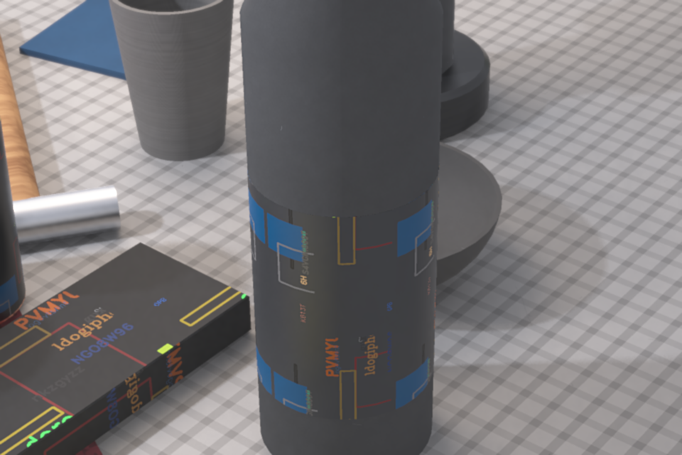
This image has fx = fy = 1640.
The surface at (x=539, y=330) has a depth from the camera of 90.1 cm.
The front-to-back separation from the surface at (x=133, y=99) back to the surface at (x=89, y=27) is 16.0 cm.
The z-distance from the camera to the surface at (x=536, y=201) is 100.9 cm.
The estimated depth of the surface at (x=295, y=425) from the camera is 79.1 cm.
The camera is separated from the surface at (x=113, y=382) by 82.8 cm.
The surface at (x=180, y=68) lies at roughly 100.7 cm from the camera.
